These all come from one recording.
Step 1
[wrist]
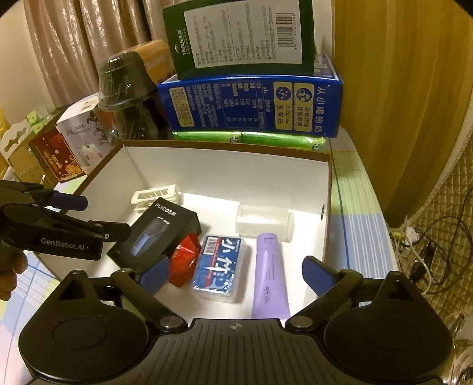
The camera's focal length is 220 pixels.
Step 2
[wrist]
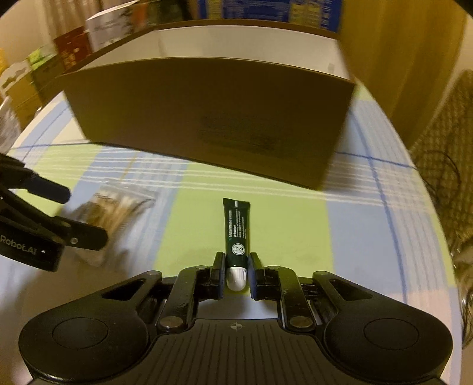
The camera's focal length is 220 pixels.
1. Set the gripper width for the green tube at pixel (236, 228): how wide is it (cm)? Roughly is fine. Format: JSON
{"estimate_cm": 2}
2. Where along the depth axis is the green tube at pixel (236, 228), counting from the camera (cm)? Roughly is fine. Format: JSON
{"estimate_cm": 18}
